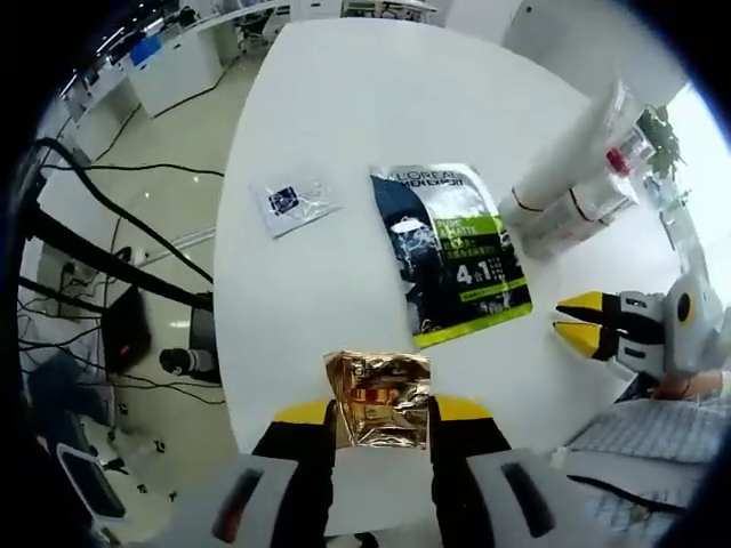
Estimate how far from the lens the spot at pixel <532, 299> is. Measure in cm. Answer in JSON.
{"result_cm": 18.3}
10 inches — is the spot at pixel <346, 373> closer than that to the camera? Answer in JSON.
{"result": true}
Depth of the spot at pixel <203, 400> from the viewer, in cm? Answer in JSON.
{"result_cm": 69.6}
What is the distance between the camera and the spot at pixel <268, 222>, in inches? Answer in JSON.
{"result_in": 6.9}
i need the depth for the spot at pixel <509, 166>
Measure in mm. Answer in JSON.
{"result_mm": 229}
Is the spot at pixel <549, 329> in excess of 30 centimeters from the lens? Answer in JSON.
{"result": false}
